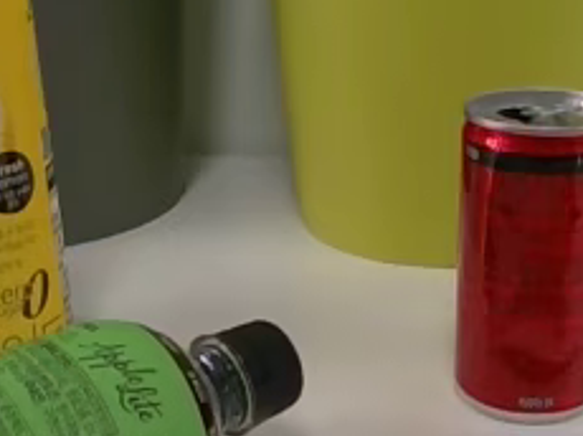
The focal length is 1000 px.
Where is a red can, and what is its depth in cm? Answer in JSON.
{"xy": [541, 191], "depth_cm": 30.5}
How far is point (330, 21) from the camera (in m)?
0.433
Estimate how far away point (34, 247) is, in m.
0.344
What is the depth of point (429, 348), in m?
0.394
